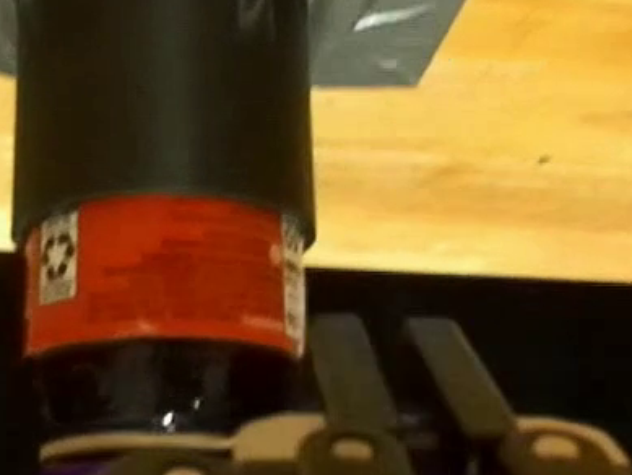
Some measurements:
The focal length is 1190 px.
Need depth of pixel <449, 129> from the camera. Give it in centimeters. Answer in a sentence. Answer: The range from the camera to pixel <449, 129> is 42.7 cm.
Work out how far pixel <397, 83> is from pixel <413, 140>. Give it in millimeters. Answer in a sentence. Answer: From pixel <397, 83> to pixel <413, 140> it is 51 mm.
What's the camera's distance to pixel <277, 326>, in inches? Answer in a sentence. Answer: The z-distance from the camera to pixel <277, 326> is 11.1 in.
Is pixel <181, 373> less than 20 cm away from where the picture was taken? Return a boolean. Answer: False
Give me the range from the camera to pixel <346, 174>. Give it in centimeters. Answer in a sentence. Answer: Pixel <346, 174> sits 47.0 cm from the camera.
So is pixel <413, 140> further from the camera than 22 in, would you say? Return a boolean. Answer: False
